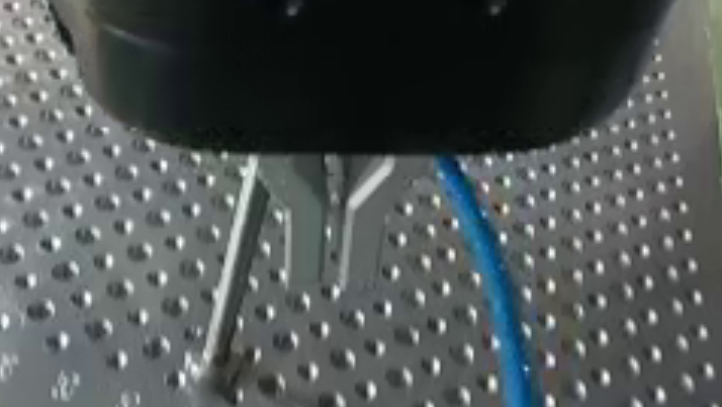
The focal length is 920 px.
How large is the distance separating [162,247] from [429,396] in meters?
0.108

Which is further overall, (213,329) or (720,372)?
(720,372)

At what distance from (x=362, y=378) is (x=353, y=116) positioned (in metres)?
0.228

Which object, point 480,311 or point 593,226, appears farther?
point 593,226

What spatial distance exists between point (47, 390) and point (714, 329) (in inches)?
10.01

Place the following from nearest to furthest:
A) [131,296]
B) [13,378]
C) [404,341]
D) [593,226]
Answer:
[13,378] < [131,296] < [404,341] < [593,226]

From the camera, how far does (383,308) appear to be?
0.339m

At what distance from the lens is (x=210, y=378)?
0.290 m

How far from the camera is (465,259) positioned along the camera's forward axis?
1.204 ft

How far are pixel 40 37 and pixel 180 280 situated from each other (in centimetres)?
16.0

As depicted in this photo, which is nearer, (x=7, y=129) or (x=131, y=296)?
(x=131, y=296)

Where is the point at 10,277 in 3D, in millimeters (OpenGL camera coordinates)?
(-118, -25, -300)

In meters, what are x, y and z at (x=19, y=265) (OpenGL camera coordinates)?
(-0.116, -0.021, -0.305)

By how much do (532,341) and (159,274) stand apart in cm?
13.7

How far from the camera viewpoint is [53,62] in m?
0.398

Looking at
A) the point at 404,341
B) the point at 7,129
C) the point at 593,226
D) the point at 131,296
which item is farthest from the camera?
the point at 593,226

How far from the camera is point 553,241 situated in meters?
0.391

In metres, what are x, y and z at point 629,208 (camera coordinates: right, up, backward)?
(0.118, -0.002, -0.423)

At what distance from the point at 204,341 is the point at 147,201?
0.070 meters

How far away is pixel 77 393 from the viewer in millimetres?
273

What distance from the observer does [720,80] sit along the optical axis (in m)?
0.544

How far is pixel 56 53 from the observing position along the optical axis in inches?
15.89

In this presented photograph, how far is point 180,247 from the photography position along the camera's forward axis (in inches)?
13.18
